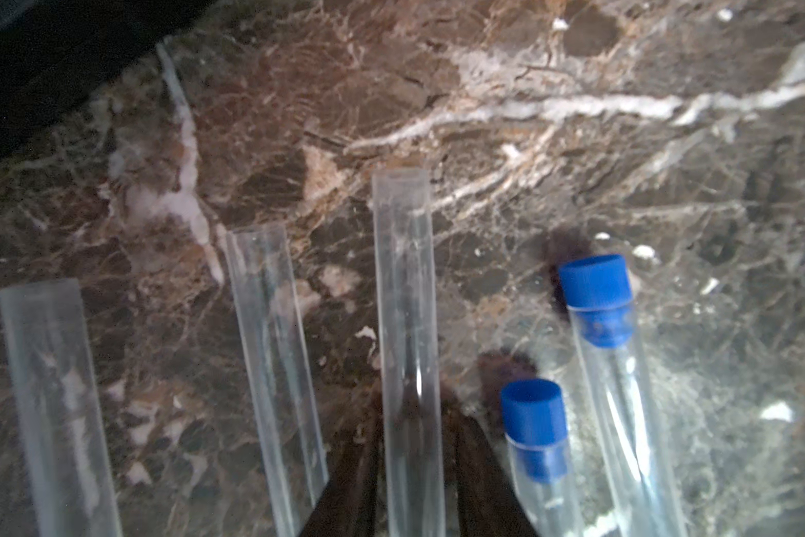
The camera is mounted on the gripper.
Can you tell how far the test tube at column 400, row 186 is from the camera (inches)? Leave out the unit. 3.9
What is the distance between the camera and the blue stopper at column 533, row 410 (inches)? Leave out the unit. 3.3
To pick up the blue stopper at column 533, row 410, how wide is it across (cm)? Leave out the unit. 1.4
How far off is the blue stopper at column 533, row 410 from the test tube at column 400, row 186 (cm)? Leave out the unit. 6.4
